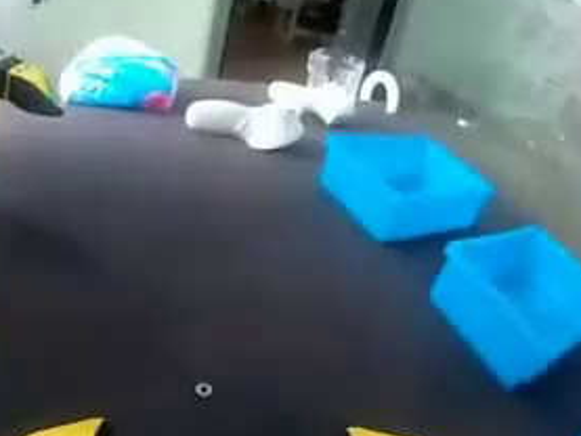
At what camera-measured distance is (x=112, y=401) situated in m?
0.204

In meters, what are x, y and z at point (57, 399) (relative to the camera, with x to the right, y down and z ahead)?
(-0.118, 0.095, 0.193)

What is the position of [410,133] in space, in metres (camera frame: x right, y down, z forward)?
(0.200, -0.140, 0.712)

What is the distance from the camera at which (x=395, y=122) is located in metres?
0.736

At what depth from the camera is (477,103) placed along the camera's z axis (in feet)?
2.230

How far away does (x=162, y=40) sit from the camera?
62.29 inches

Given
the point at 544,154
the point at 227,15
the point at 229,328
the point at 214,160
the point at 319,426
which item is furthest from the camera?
the point at 227,15

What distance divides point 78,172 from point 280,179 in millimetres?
198

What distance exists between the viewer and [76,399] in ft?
0.648

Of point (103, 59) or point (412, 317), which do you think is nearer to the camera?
point (412, 317)

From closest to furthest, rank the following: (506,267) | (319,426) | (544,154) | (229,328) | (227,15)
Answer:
(319,426), (229,328), (506,267), (544,154), (227,15)

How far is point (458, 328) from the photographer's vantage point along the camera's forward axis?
0.325 metres

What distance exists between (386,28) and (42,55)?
1.328 m

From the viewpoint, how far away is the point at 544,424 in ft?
0.858

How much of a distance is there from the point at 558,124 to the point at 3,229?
0.673 meters

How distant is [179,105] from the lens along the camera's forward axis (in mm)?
554

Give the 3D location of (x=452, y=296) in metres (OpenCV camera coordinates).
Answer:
(0.128, 0.061, 0.331)

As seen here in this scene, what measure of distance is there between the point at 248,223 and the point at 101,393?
199 millimetres

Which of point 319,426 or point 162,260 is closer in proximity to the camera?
point 319,426

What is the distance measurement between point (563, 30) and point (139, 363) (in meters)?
0.659

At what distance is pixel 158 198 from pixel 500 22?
23.42 inches

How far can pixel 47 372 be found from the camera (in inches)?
8.03

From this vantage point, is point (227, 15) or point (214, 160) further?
point (227, 15)
